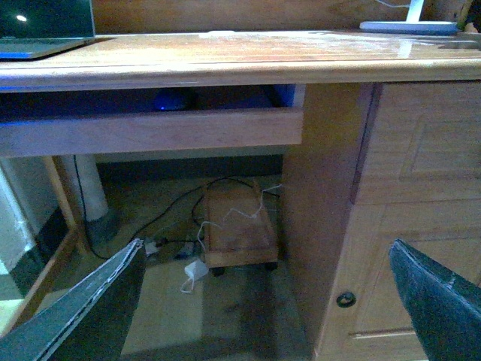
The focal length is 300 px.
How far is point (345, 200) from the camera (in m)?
0.517
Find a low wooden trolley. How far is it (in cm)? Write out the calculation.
Pixel: (237, 234)
Edge pixels: (204, 225), (270, 219)
Apparent size = √((270 − 204)² + (225 − 219)²) = 66 px
Physical size ≈ 24.3 cm
Depth = focal length × physical size ÷ apparent size = 300 × 24.3 ÷ 66 = 110.5 cm
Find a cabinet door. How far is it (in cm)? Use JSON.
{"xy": [406, 226], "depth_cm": 51.5}
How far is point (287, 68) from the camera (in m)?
0.353
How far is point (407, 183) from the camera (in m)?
0.467
